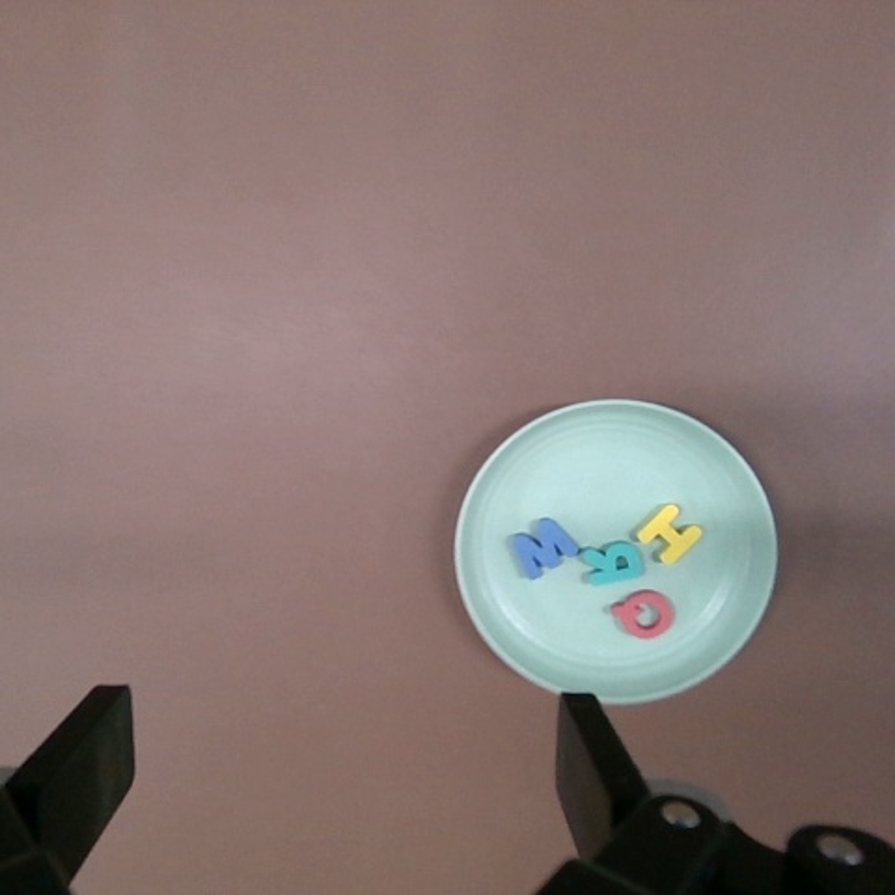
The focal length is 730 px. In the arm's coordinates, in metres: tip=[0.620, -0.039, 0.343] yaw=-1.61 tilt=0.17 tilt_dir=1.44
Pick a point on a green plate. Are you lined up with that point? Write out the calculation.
Green plate: pixel (595, 467)
Going straight down, the gripper lands at: (459, 514)
Gap right in the image ≈ 0.090 m
Gap up in the image ≈ 0.029 m
Image right, in the arm's axes = (cos(yaw), sin(yaw)) = (cos(-1.61), sin(-1.61)) = (-0.039, -0.999)
Image up, in the arm's axes = (-sin(yaw), cos(yaw)) = (0.999, -0.039)
Move = gap right × image right + gap up × image up = 0.090 × (-0.039, -0.999) + 0.029 × (0.999, -0.039) = (0.025, -0.091) m
New position = tip + move = (0.620, -0.039) + (0.025, -0.091) = (0.645, -0.130) m
Length of the move = √(0.025² + (-0.091)²) = 0.094 m
Lined up (within 0.02 m)? 0.094 ≥ 0.02, so no
